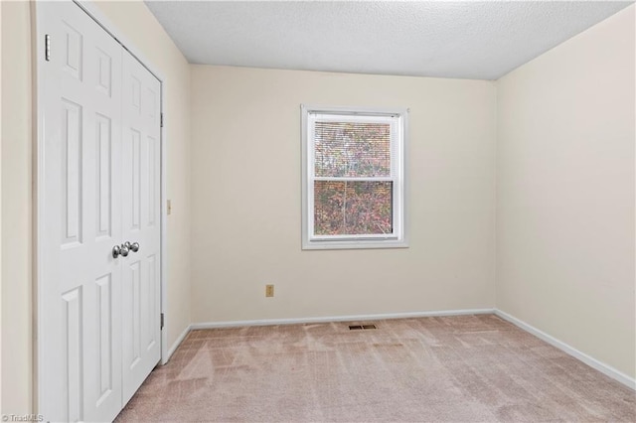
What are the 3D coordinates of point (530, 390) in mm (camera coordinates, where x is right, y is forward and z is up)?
(1326, 2092, -1121)

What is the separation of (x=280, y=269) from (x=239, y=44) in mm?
1992

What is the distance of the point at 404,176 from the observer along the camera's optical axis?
3354 mm

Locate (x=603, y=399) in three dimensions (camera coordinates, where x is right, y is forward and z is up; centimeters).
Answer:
(171, 200, -113)

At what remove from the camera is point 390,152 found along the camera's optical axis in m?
3.42

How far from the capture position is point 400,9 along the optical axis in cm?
216

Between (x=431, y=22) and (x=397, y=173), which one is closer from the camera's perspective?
(x=431, y=22)

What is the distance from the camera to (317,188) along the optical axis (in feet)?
10.9

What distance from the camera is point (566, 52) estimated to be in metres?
2.61

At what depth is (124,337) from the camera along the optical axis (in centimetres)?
187

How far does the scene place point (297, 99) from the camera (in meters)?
3.20

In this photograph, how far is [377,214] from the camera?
11.3 ft

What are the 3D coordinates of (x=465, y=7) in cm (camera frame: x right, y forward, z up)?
(95, 214, 131)

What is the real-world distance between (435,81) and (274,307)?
2761 mm

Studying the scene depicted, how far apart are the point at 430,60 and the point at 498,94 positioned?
98cm

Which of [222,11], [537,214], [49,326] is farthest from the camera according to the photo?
[537,214]

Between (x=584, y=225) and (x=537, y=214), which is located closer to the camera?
(x=584, y=225)

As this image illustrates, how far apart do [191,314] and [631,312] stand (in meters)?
3.37

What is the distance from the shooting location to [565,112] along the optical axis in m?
2.62

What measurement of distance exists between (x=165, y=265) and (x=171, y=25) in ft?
5.63

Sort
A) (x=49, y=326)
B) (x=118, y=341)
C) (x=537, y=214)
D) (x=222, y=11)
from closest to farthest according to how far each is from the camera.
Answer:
(x=49, y=326) → (x=118, y=341) → (x=222, y=11) → (x=537, y=214)

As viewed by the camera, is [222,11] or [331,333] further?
[331,333]

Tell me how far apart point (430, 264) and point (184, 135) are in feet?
8.74
